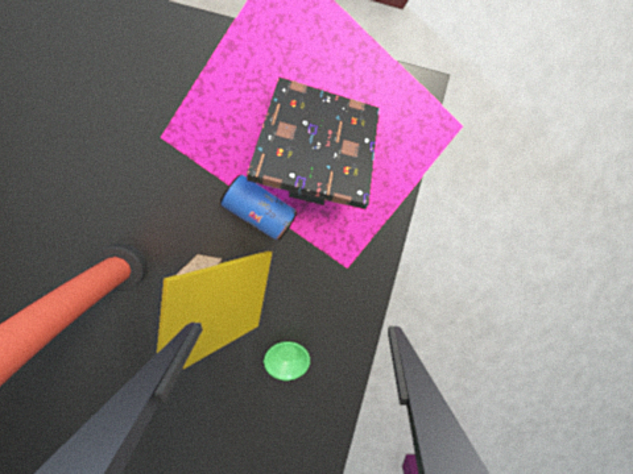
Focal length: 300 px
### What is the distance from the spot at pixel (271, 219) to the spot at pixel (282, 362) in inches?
13.8

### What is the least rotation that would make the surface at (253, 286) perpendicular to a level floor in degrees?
33

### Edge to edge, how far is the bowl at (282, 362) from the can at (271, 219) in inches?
9.0

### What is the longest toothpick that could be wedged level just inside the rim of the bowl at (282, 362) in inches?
3.5

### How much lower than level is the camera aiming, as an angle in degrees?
73

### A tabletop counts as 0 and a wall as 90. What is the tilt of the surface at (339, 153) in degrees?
40

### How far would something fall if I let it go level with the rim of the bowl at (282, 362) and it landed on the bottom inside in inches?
1.0

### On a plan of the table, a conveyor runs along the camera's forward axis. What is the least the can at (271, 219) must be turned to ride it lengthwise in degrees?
52

